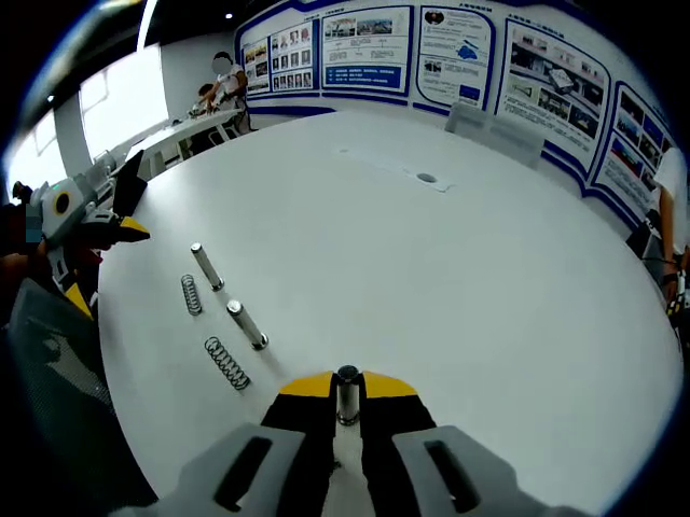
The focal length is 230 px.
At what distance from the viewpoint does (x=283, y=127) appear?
709 millimetres

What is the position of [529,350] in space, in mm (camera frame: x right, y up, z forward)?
(185, -87, 167)

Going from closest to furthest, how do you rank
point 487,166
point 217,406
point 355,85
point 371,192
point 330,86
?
point 217,406, point 371,192, point 487,166, point 355,85, point 330,86

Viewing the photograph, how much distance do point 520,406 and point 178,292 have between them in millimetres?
374

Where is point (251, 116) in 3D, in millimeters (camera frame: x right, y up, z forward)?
(-1828, 2791, 3297)

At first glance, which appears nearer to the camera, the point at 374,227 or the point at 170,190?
the point at 374,227

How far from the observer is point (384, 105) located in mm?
1894

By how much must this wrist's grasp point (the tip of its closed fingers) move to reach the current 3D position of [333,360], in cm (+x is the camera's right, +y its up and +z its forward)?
(-1.7, -1.4, 4.6)

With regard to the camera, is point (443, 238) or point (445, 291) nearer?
point (445, 291)

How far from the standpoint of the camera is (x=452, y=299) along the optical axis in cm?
21.3

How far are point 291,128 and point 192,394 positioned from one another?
32.24 inches

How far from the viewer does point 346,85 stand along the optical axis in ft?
6.45

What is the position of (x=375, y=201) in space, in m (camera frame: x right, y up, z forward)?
(0.040, 0.097, 0.333)

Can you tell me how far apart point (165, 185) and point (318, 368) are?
0.61 meters

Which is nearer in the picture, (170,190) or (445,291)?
(445,291)

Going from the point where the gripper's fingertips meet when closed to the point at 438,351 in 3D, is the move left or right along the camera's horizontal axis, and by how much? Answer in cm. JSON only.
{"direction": "right", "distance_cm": 7.3}

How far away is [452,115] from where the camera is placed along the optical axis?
0.74m

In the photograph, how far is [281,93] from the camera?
256.6cm

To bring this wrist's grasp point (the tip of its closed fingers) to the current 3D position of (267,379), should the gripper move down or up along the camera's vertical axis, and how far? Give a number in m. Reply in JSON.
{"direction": "down", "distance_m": 0.029}

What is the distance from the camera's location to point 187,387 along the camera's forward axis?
0.462ft

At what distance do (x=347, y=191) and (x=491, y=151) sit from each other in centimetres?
68.9

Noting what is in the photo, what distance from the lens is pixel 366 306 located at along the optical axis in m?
0.21

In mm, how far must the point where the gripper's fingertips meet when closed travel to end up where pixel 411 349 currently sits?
72

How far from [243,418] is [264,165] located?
470 mm

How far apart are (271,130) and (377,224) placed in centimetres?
67.4

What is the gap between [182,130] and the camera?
1295 millimetres

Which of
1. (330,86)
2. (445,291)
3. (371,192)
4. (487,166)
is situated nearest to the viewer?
(445,291)
